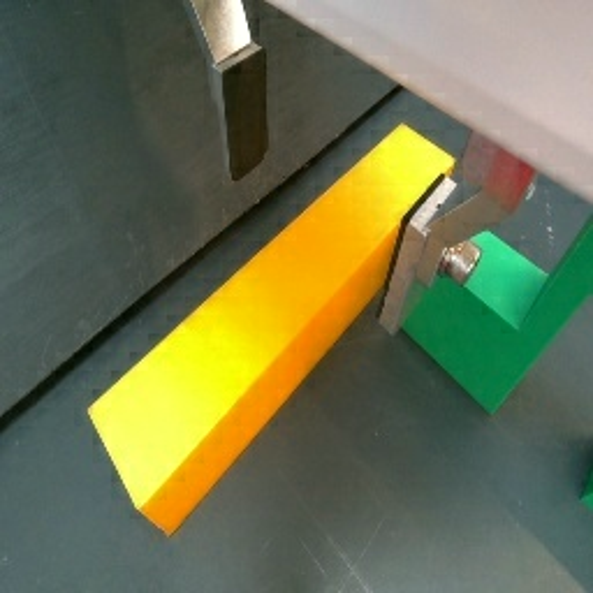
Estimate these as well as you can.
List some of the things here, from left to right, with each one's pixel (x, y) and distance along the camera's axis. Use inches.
- yellow rectangular block: [174, 422]; 5.2 in
- green block: [487, 332]; 6.0 in

